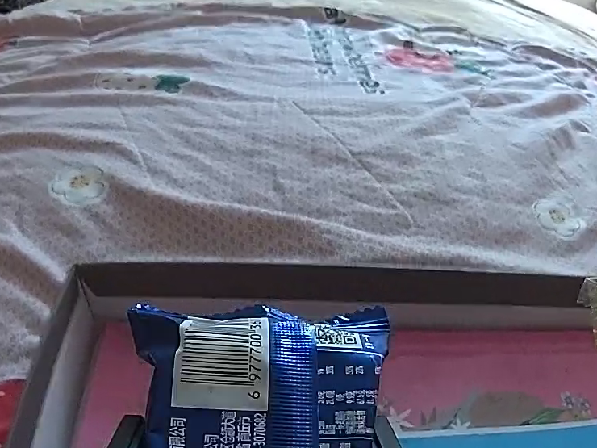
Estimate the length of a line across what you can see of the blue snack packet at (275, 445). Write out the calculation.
True size: about 5.0 cm
Endpoints: (144, 444), (371, 447)
Size in pixels = sqrt((371 - 144)^2 + (447 - 444)^2) = 227 px
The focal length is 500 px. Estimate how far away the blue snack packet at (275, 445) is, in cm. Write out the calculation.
Depth = focal length * true size / size in pixels = 500 * 5.0 / 227 = 11.0 cm
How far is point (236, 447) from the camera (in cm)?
10.4
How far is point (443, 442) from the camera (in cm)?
16.7
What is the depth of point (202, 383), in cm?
11.0
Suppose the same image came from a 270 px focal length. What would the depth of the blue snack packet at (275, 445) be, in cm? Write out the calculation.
Depth = focal length * true size / size in pixels = 270 * 5.0 / 227 = 5.9 cm
